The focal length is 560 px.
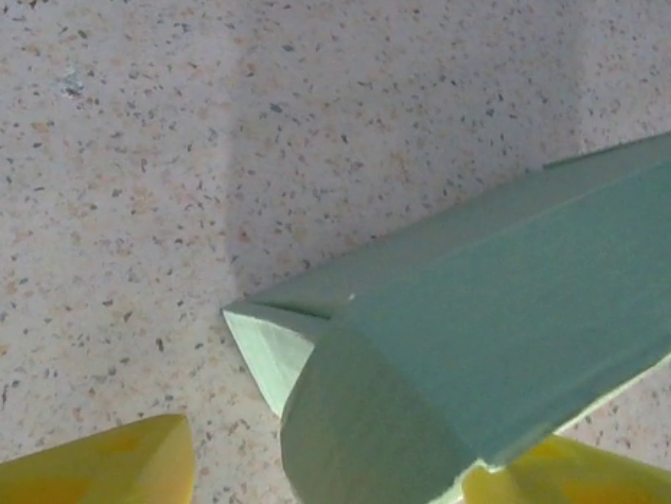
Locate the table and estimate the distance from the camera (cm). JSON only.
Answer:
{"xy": [75, 110], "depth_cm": 18.9}

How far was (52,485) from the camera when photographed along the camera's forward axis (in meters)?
0.071

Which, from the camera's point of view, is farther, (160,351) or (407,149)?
(407,149)

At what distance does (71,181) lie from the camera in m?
0.185

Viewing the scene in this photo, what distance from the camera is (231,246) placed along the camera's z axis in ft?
0.659

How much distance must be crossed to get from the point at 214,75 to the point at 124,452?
0.533 feet

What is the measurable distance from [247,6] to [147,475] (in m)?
0.191

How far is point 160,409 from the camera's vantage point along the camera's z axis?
18.5 cm

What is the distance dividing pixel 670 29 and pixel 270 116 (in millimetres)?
228

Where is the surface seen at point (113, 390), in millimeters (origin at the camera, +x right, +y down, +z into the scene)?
(-72, 45, 181)

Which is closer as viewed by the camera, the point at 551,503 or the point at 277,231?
the point at 551,503

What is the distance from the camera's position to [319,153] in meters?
0.218

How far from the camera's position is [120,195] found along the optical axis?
0.190m

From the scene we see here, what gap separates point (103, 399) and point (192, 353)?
3.1 centimetres

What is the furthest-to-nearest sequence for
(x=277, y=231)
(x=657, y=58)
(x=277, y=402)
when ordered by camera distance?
(x=657, y=58)
(x=277, y=231)
(x=277, y=402)

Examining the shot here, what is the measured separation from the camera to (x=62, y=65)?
0.624 ft

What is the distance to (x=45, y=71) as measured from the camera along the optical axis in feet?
0.616

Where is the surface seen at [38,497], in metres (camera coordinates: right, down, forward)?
(-0.038, 0.032, 0.071)
